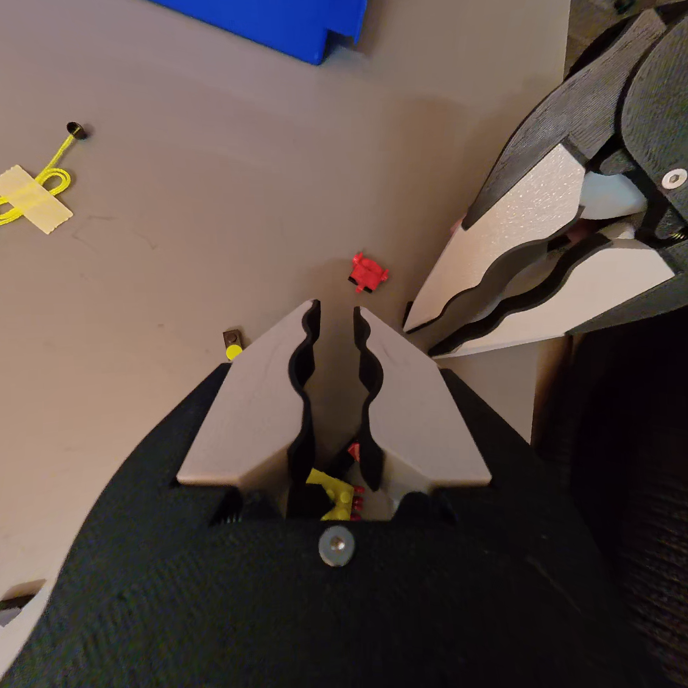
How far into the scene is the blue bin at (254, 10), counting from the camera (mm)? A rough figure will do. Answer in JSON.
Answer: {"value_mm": 160}
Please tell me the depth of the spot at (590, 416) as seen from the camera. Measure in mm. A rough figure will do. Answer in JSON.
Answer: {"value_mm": 210}
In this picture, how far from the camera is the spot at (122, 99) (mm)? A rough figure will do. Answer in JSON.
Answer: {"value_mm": 160}
